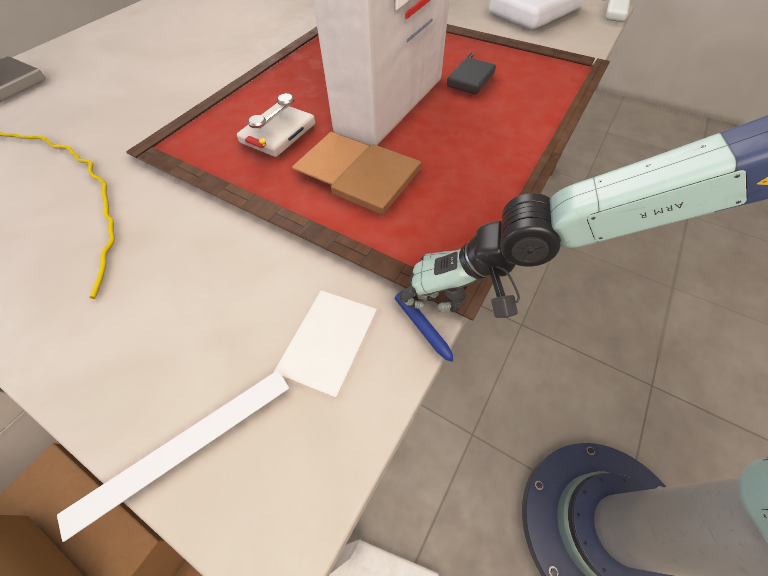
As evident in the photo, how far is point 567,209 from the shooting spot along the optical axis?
429 mm

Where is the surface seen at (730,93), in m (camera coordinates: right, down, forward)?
(2.009, -1.128, 2.112)

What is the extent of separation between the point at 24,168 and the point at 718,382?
7.573 feet

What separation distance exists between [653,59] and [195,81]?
253.8 centimetres

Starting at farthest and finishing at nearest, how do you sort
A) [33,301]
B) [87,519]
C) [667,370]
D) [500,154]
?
[667,370] → [500,154] → [33,301] → [87,519]

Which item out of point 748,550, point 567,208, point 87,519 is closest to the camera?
point 567,208

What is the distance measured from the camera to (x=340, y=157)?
879 mm

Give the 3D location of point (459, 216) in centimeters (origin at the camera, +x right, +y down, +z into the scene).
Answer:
(16.6, -15.7, 80.2)

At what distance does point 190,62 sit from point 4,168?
62.9 cm

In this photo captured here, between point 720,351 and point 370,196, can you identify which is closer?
point 370,196

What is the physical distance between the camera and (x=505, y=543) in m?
1.10

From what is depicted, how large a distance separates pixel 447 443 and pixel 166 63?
1.61 m

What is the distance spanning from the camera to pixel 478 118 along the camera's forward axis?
1000 mm

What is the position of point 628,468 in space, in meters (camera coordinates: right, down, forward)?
(0.780, 0.576, 1.163)

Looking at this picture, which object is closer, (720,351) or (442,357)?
(442,357)

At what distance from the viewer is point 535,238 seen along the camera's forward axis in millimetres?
447

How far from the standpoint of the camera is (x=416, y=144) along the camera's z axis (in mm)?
944

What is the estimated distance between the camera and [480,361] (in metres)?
1.42

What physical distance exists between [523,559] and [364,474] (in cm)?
87.5

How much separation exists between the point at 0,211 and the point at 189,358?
672mm

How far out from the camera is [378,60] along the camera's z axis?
0.78 m

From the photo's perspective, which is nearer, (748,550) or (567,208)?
(567,208)

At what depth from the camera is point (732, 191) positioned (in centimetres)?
35.6
